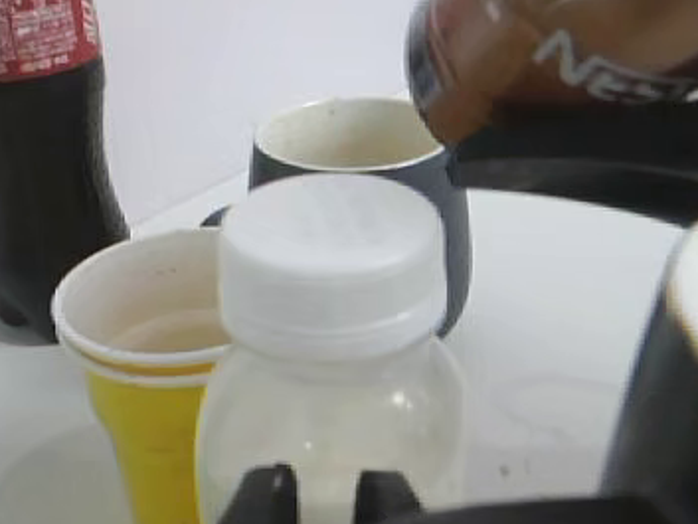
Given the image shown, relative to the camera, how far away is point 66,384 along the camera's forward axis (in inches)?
14.45

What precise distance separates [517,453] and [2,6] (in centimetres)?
23.1

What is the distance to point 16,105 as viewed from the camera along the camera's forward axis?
349 mm

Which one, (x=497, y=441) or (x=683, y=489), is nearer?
(x=683, y=489)

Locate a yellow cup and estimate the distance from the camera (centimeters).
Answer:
[157, 384], 23.7 centimeters

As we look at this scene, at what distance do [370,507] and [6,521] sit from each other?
0.761ft

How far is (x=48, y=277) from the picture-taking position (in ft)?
1.242

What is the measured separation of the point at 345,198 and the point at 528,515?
9.9 cm

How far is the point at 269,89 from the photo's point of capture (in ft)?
1.786

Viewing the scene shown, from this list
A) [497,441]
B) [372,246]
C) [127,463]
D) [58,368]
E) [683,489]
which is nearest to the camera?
[683,489]

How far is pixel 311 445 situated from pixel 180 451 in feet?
0.315

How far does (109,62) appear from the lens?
1.468 ft

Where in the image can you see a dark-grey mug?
[362,155]

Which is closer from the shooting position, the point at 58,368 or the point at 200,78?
the point at 58,368

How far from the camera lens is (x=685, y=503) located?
0.072 metres

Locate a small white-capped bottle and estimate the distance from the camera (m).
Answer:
[333,350], 0.153 m

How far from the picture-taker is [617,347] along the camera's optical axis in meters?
0.374

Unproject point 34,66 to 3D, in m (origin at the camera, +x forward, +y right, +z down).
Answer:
(0.345, -0.112, -0.070)

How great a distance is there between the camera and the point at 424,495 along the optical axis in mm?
166

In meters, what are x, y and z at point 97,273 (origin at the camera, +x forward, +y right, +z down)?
(0.273, -0.071, 0.003)
